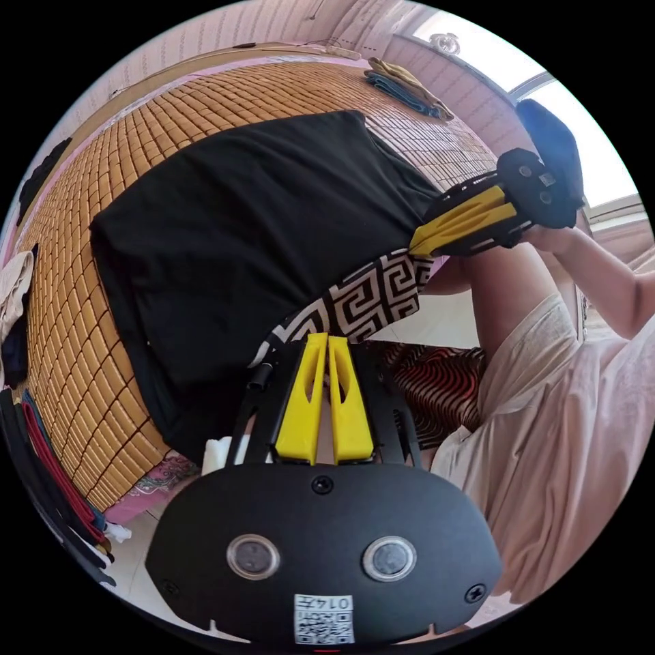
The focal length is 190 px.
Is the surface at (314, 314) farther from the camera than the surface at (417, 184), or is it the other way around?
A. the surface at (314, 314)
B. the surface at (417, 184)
B

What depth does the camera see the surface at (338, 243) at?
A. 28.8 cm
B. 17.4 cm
B

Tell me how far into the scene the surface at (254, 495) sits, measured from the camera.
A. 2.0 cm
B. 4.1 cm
B

